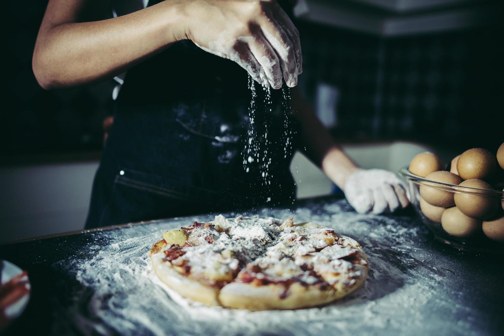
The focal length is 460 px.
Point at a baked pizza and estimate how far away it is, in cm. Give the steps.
Position in the image: (259, 263)
Endpoints: (150, 259), (368, 268)
Span in the image = √((368 - 150)² + (268 - 259)²) = 218 px
Real span ≈ 24.0 cm
Distance = focal length × real span / span in the image = 460 × 24.0 / 218 = 50.6 cm
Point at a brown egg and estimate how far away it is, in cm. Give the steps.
Position in the image: (476, 200)
Endpoints: (458, 184), (493, 213)
Span in the image = √((493 - 458)² + (213 - 184)²) = 45 px
Real span ≈ 5.4 cm
Distance = focal length × real span / span in the image = 460 × 5.4 / 45 = 55.2 cm
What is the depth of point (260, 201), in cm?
75.0
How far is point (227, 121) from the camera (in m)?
0.765
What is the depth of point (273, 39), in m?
0.546
